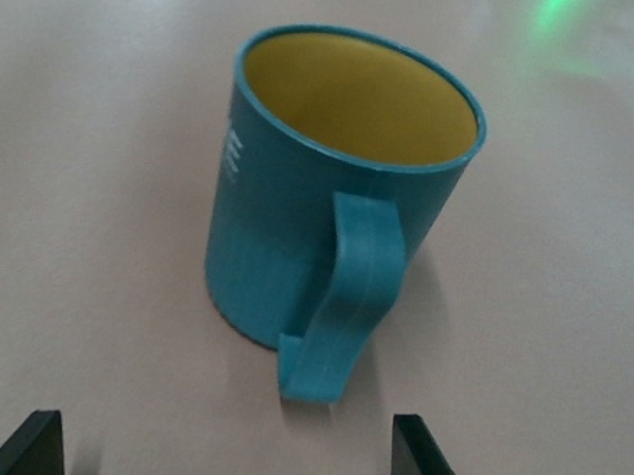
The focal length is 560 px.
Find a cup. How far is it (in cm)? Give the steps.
Pixel: (355, 134)
Edges: (233, 326), (391, 41)
Size in pixels = √((391 - 233)² + (326 - 41)²) = 326 px
Actual size ≈ 11.7 cm
Depth = focal length × actual size / size in pixels = 560 × 11.7 / 326 = 20.1 cm
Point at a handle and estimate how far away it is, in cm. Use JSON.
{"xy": [316, 360], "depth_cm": 16.2}
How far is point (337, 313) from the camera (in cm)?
14.6
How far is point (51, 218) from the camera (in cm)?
23.0
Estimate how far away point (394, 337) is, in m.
0.22
